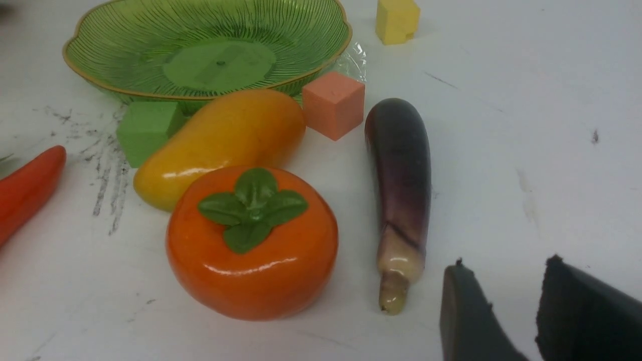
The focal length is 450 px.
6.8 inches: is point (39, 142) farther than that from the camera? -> Yes
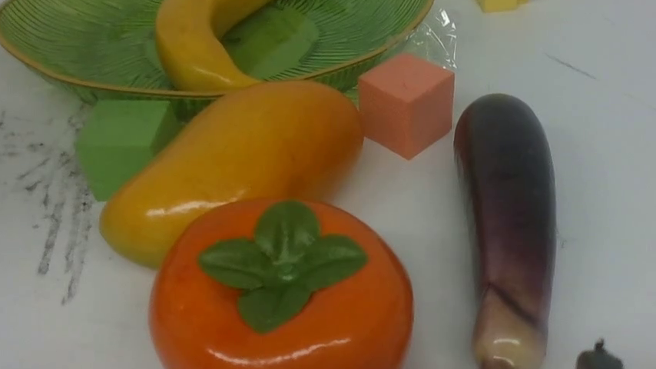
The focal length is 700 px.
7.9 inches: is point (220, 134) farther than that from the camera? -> Yes
